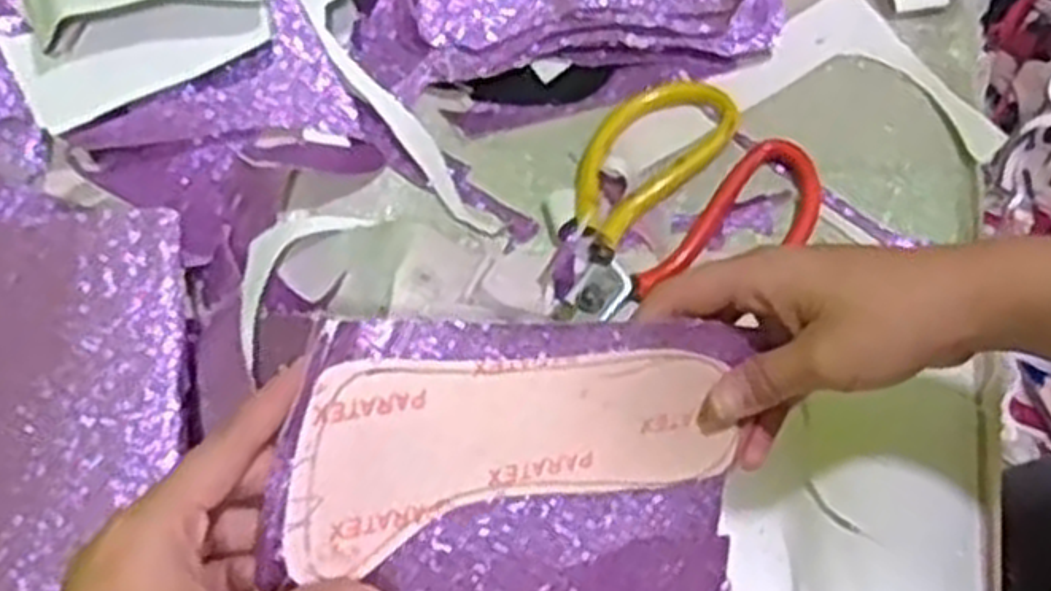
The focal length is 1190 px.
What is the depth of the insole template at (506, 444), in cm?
41.7
